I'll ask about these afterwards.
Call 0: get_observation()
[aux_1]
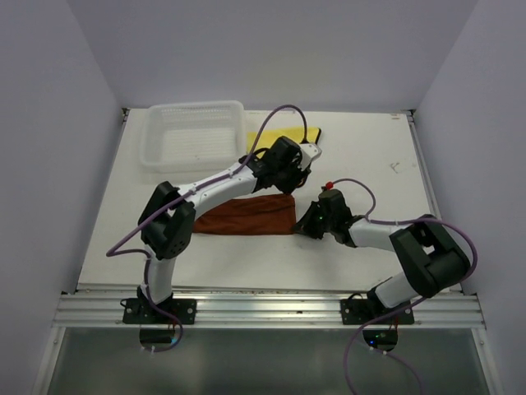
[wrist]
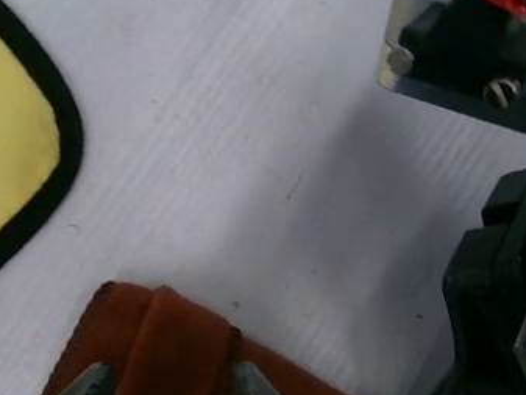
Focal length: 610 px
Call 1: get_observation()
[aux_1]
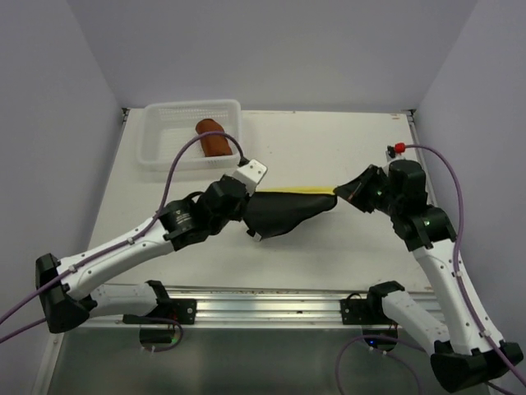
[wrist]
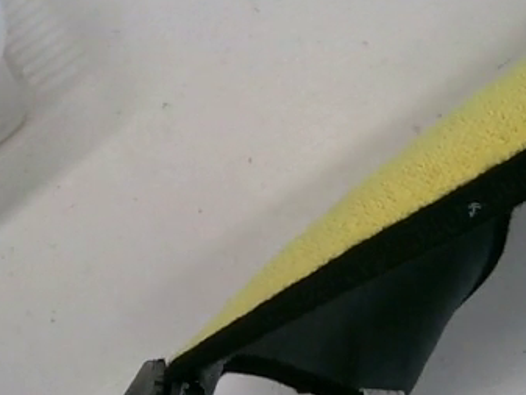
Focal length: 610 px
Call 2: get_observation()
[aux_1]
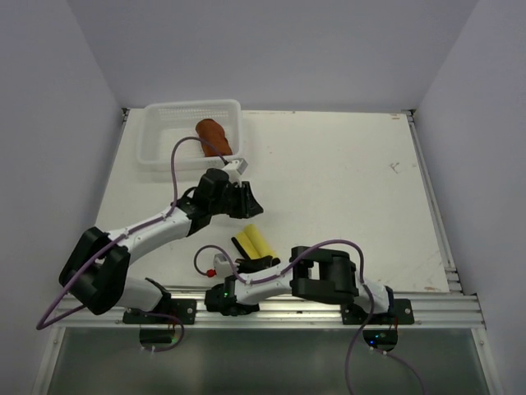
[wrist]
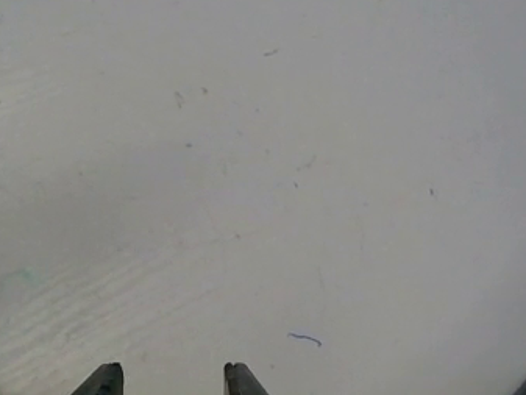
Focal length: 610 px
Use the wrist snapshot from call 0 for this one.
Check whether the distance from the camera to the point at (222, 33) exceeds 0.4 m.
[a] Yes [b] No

[b]

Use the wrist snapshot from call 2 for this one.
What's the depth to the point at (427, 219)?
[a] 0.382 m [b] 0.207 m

[a]

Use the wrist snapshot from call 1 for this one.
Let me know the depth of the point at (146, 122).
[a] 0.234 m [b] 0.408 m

[b]

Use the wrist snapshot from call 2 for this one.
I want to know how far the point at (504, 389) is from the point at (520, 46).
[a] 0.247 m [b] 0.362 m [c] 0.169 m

[a]

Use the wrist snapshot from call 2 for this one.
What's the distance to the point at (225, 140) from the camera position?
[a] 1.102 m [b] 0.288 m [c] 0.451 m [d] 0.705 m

[b]

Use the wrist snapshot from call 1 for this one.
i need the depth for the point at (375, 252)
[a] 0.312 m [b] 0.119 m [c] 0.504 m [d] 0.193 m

[b]

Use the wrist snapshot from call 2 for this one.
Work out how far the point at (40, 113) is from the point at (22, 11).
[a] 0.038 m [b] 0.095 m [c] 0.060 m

[a]

